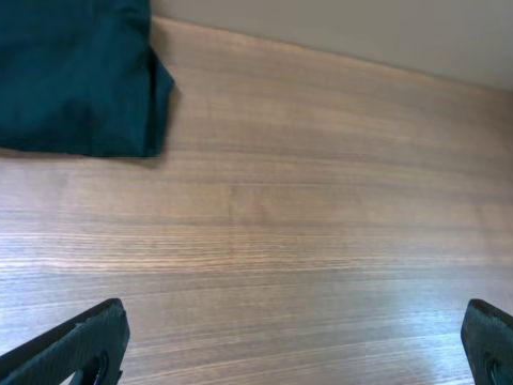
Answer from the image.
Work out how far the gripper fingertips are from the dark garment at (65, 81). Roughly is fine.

35 centimetres

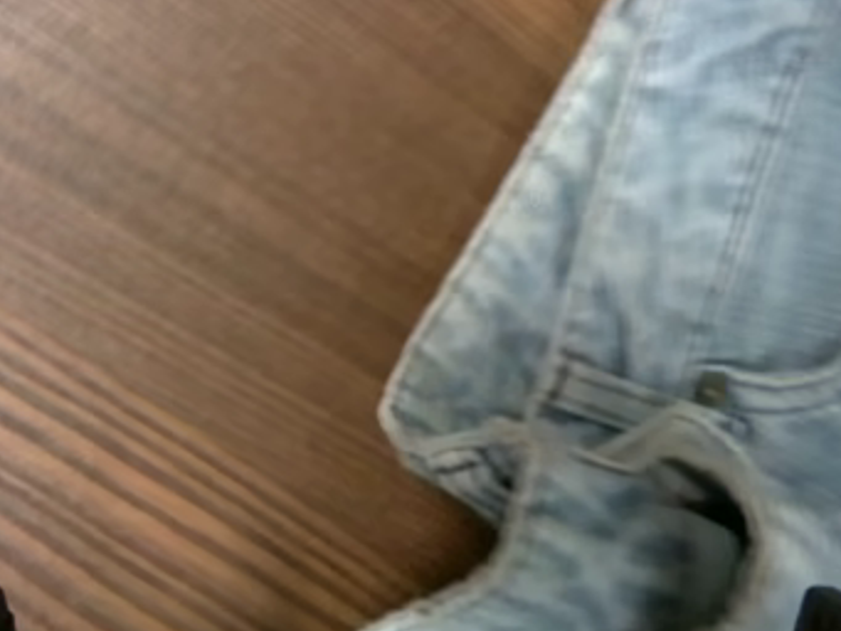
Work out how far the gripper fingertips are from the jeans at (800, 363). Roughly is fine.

16 centimetres

